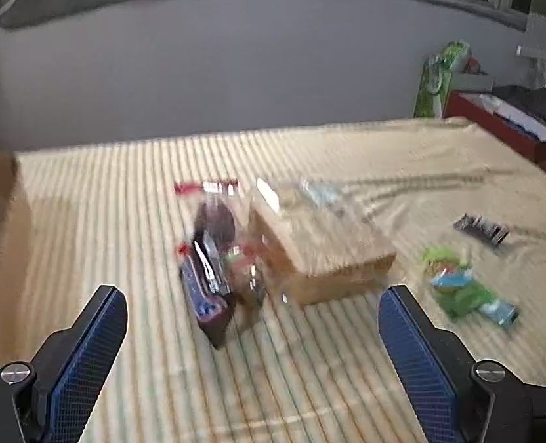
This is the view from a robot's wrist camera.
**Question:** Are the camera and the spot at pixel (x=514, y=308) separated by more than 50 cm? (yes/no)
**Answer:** No.

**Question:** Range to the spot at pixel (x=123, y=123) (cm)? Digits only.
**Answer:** 81.7

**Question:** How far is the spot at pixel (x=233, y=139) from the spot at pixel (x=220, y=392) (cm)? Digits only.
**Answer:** 32.0

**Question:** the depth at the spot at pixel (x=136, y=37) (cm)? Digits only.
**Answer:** 72.1

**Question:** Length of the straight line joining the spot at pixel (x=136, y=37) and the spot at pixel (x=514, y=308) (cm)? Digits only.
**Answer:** 78.2

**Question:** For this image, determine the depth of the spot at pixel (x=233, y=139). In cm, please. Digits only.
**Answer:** 46.5

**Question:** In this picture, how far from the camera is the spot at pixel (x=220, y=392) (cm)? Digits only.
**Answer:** 20.8

